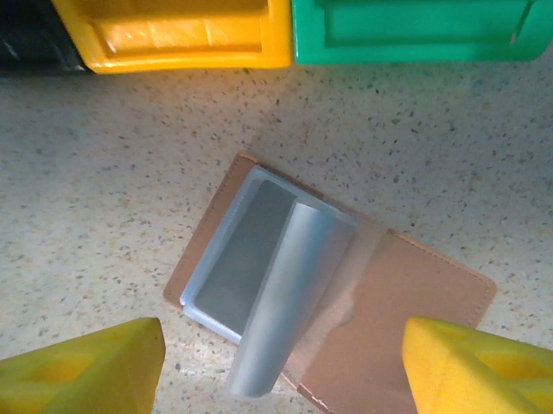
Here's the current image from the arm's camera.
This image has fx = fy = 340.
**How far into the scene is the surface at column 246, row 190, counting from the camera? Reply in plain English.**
It's 0.196 m away.

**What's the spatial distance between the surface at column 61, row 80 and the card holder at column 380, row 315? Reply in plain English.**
The distance is about 0.262 m.

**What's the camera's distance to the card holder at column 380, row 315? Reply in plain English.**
That's 0.193 m.

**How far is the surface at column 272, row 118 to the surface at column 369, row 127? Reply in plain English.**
I get 0.059 m.

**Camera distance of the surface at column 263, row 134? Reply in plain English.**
I'd estimate 0.210 m.

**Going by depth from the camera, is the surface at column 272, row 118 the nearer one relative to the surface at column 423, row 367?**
No

